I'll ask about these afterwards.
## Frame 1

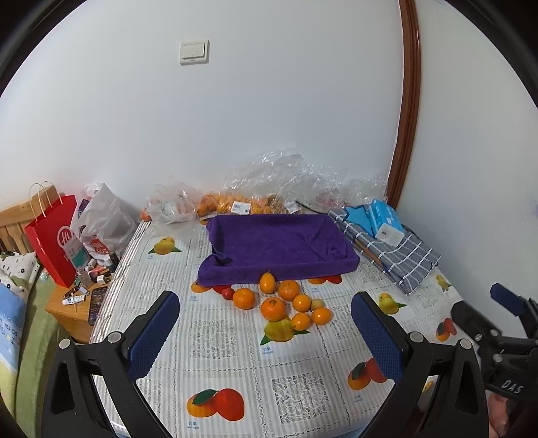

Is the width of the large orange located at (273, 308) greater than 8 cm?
Nope.
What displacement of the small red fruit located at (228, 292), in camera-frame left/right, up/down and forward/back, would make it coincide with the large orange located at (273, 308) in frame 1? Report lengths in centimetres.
8.2 cm right / 1.5 cm down / 4.0 cm back.
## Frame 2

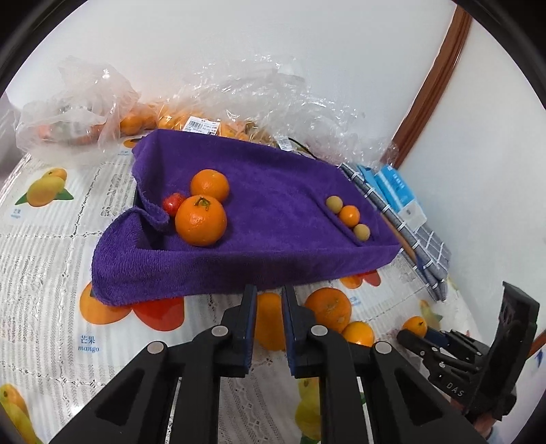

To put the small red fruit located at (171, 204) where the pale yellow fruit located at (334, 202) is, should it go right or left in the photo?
Right.
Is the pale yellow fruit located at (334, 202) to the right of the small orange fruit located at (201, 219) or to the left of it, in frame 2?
Right.
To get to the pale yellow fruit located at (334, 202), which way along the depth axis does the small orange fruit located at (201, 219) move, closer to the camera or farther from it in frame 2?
Farther.
